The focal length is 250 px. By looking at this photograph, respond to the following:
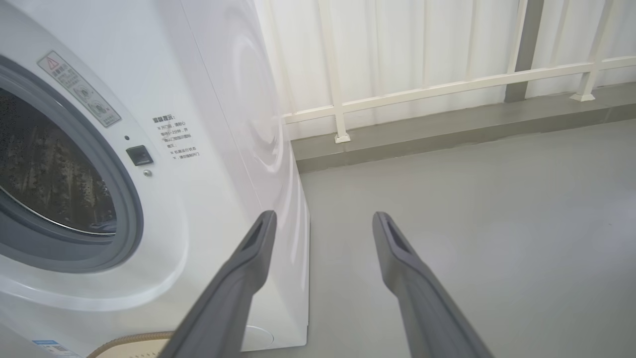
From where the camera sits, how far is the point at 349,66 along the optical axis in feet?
3.59

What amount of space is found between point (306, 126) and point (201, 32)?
3.461 feet

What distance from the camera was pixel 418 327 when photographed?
6.4 cm

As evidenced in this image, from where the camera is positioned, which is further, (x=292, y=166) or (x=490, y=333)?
(x=292, y=166)

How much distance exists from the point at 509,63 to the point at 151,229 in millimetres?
1466

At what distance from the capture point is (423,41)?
3.387 feet

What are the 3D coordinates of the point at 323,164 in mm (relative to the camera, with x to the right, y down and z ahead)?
(28, -158, 1162)

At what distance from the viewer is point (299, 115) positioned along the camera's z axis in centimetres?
117.6

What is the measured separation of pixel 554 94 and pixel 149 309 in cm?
182.3

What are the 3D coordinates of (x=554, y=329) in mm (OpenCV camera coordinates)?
(443, 248, 431)

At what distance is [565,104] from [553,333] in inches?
46.15

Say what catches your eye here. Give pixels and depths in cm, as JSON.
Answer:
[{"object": "white railing", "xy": [447, 89], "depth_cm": 111.0}]

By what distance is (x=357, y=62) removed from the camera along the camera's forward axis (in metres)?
1.08

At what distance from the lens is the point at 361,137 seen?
121.4cm

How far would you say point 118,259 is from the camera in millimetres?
366

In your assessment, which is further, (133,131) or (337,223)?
(337,223)

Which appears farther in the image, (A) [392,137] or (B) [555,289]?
(A) [392,137]

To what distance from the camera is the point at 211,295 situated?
0.07 meters
